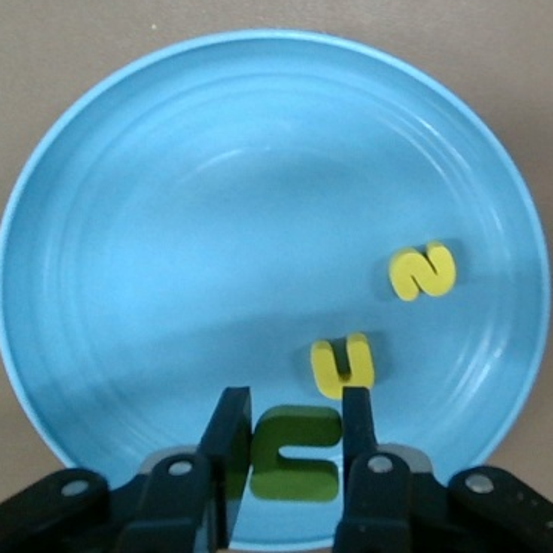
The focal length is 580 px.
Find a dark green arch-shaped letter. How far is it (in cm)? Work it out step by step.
Location: (295, 427)
Edge pixels: (292, 501), (298, 406)
Size in the image = √((298 − 292)² + (501 − 406)²) = 95 px
Physical size ≈ 2.3 cm
Distance from the camera = focal length × physical size / size in the image = 580 × 2.3 / 95 = 14.0 cm
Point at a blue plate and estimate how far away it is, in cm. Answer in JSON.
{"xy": [178, 254], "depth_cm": 21.8}
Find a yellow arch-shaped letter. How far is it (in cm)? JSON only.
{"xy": [345, 362], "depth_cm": 23.0}
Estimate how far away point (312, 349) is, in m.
0.225
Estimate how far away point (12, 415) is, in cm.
23.4
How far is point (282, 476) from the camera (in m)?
0.142
